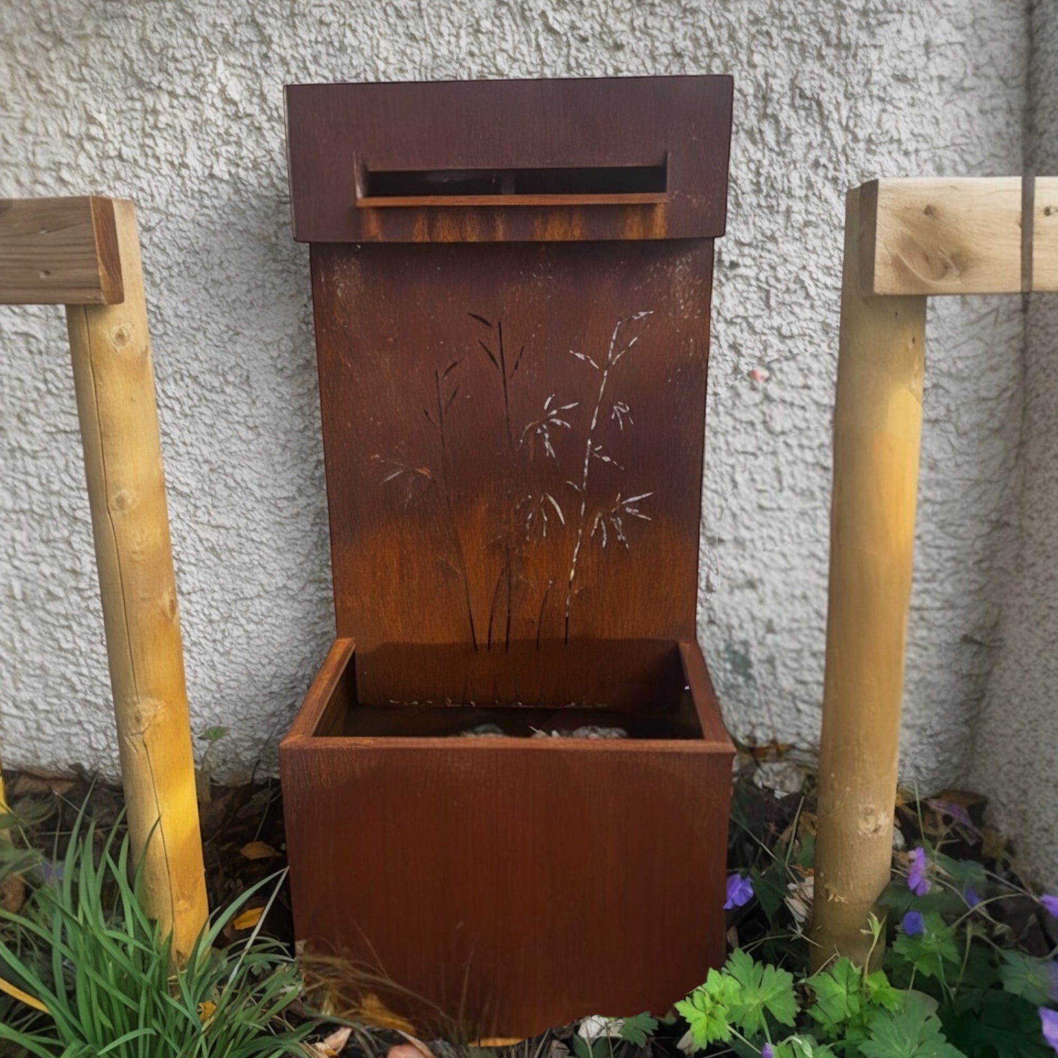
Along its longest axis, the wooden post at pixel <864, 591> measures 2.5 feet.
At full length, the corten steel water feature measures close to 3.6 feet.
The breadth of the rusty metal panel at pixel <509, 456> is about 1.5 feet.
